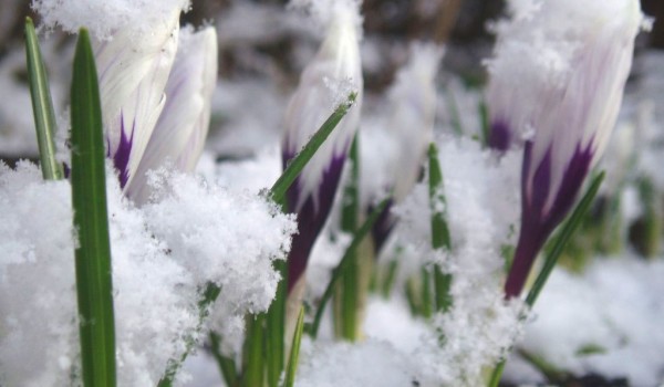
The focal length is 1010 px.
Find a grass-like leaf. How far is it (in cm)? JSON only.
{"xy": [353, 268], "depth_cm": 20.6}
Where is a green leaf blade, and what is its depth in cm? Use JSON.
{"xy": [41, 105], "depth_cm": 14.2}
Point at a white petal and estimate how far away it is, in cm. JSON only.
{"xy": [325, 97], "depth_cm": 16.3}
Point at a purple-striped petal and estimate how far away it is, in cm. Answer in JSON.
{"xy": [133, 89], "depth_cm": 13.8}
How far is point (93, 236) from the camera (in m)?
0.12
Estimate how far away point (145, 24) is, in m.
0.14
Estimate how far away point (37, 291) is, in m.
0.13
